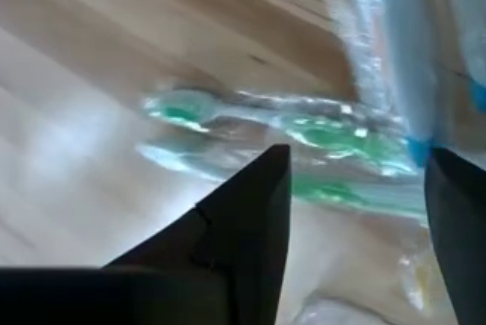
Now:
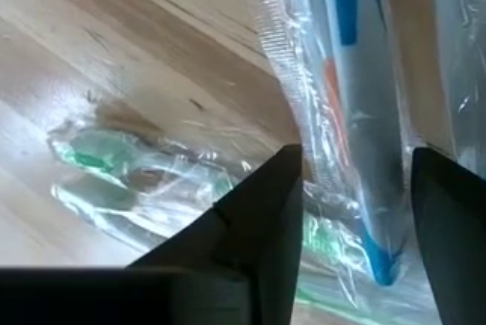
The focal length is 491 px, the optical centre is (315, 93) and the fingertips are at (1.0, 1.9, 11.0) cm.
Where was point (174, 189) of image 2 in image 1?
[245, 130]
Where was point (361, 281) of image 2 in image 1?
[407, 178]
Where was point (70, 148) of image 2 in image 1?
[158, 104]
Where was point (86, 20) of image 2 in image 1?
[166, 1]
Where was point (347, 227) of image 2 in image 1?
[393, 136]
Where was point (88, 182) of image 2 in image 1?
[167, 135]
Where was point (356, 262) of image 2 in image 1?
[402, 162]
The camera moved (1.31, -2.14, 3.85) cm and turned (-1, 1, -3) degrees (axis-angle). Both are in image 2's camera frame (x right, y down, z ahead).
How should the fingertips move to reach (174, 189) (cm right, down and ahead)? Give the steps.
Same point in image 1: (245, 130)
Lens distortion: small
Corrected for the turn = (245, 130) rotated by (1, -1, 3) degrees = (235, 118)
Disparity in y = 118 - 189 = -71 px
Pixels from centre = 118 - 93 = 25 px
Depth = (focal length · move down - pixels from centre · move ahead) / disparity = (491 · (-2.14) - 25 · 3.85) / (-71) = (-1050.74 - 96.25) / (-71) = -1146.99 / (-71) = 16.2 cm
Right of the camera = (x - centre x) · depth / focal length = (174 - 315) · 16.2 / 491 = -4.7 cm
Down from the camera = (y - centre y) · depth / focal length = (189 - 93) · 16.2 / 491 = 3.2 cm
Offset = (right, down, depth) - fingertips = (-4.7, 3.2, 16.2) - (1.0, 1.9, 11.0) = (-5.7, 1.3, 5.2) cm
Between the fingers? no
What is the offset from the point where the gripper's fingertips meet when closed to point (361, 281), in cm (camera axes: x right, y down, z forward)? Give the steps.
Same point in image 1: (407, 178)
Lens distortion: small
Corrected for the turn = (407, 178) rotated by (1, -1, 3) degrees = (394, 173)
Disparity in y = 173 - 281 = -108 px
Pixels from centre = 173 - 93 = 80 px
Depth = (focal length · move down - pixels from centre · move ahead) / disparity = (491 · (-2.14) - 80 · 3.85) / (-108) = (-1050.74 - 308) / (-108) = -1358.74 / (-108) = 12.6 cm
Right of the camera = (x - centre x) · depth / focal length = (361 - 315) · 12.6 / 491 = 1.2 cm
Down from the camera = (y - centre y) · depth / focal length = (281 - 93) · 12.6 / 491 = 4.8 cm
Offset = (right, down, depth) - fingertips = (1.2, 4.8, 12.6) - (1.0, 1.9, 11.0) = (0.2, 2.9, 1.6) cm
Between the fingers? no
